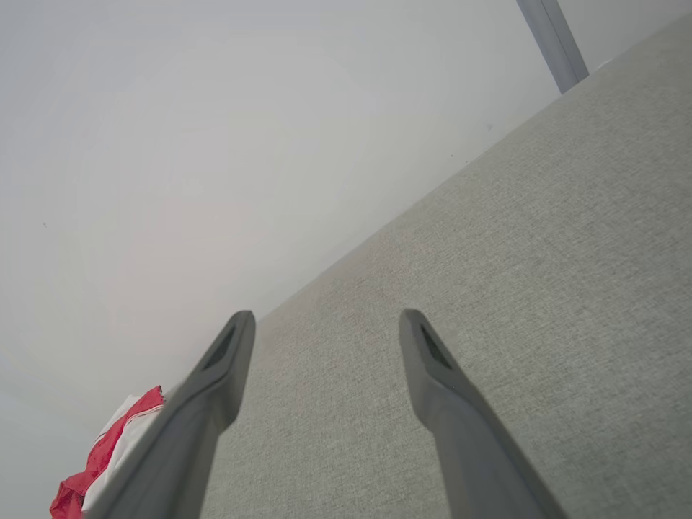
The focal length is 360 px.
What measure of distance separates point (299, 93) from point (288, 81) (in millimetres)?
21

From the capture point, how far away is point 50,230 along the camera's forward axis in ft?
1.902

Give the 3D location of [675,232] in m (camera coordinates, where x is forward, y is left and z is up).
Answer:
(0.194, -0.171, 0.014)

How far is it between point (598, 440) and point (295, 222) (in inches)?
19.96

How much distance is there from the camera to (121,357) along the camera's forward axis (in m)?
0.734

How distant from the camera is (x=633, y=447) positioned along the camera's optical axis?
0.149 metres

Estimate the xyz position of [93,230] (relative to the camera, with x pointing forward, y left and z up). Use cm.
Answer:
(58.6, 43.6, 5.0)

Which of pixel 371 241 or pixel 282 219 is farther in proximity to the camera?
pixel 282 219

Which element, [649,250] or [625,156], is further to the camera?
[625,156]

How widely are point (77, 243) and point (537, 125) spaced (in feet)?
2.325

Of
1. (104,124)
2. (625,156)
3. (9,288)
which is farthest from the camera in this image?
(9,288)

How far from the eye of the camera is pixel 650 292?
0.597 feet

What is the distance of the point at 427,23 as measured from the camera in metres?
0.480

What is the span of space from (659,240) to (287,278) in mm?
536

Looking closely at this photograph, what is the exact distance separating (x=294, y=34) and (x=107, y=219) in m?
0.422

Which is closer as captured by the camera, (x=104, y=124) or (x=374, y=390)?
(x=374, y=390)

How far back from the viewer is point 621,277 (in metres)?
0.197

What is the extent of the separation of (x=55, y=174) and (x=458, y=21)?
644 millimetres

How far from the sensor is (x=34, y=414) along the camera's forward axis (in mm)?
814

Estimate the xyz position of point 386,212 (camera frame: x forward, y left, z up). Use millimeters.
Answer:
(604, -67, 78)

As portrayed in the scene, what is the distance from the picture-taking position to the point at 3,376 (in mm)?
749

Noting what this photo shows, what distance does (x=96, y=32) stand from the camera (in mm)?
450

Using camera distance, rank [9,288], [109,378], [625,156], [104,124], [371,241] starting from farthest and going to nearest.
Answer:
[109,378]
[9,288]
[104,124]
[371,241]
[625,156]
